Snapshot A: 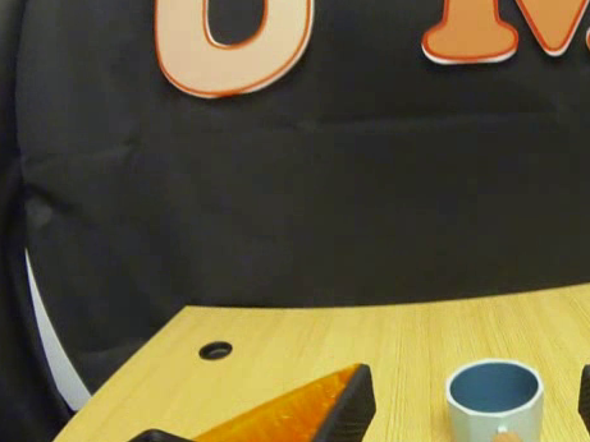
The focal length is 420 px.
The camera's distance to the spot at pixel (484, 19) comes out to 0.40 meters.
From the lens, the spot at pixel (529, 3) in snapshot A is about 0.37 meters away.
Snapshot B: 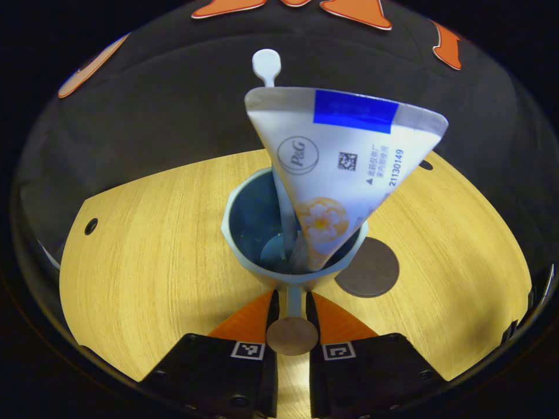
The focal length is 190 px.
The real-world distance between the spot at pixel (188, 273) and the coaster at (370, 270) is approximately 0.22 meters.
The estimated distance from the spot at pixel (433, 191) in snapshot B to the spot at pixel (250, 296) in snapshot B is 0.37 meters.
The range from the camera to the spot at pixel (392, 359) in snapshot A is 0.48 meters.
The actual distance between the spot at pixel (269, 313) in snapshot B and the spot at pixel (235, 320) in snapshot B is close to 0.02 meters.
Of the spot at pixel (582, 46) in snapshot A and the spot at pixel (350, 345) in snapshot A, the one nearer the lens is the spot at pixel (582, 46) in snapshot A.
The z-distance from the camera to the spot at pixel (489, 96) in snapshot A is 0.44 meters.
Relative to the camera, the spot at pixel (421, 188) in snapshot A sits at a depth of 0.51 meters.
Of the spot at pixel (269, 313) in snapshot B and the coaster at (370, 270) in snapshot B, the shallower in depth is the spot at pixel (269, 313) in snapshot B.
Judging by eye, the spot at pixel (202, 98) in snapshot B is 0.25 meters from the camera.
